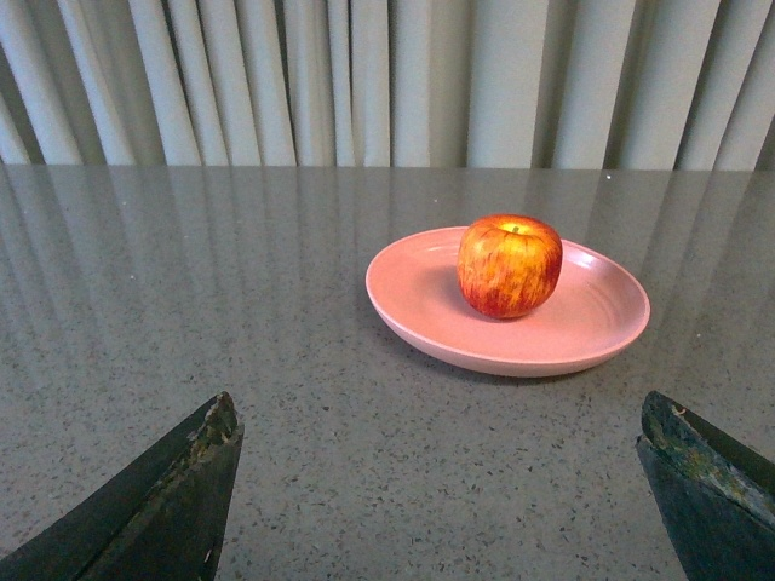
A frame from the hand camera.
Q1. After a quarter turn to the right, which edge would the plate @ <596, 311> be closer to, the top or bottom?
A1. bottom

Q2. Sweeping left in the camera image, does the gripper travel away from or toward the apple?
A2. away from

